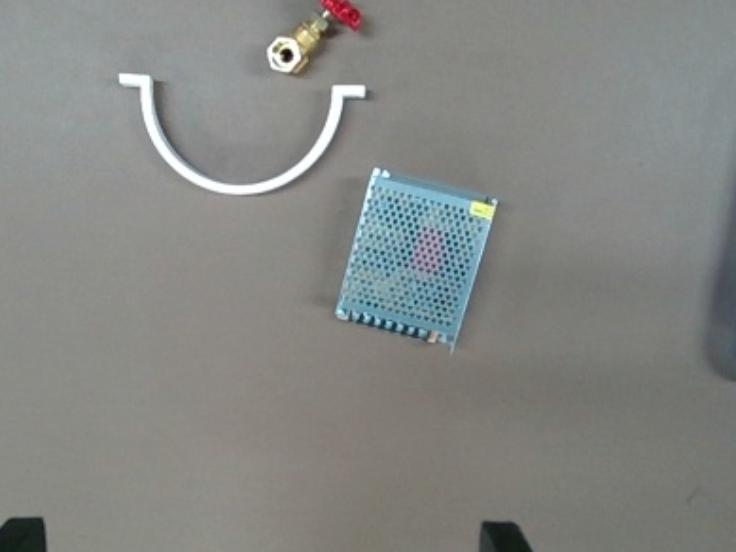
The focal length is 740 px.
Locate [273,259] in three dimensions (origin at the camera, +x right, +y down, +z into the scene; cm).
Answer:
(-8.2, -1.4, 62.5)

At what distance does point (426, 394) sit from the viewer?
2.126 ft

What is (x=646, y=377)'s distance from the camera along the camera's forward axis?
0.650m

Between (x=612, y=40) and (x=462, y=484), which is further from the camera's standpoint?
(x=462, y=484)

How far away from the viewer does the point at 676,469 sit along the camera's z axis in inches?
26.20

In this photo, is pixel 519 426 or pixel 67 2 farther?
pixel 519 426

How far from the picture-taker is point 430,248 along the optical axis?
591 mm

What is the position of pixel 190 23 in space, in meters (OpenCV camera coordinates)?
(-0.146, -0.207, 0.591)

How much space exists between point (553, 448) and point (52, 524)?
46.5 cm

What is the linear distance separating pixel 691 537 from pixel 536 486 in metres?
0.148

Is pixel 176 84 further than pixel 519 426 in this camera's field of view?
No

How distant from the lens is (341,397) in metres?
0.646

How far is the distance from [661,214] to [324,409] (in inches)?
12.93

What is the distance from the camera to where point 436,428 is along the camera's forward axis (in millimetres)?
653

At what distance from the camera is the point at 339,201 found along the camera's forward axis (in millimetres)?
618

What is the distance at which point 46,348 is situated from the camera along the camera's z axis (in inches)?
24.88

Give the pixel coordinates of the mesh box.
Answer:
(415, 258)

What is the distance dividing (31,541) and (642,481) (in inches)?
24.62
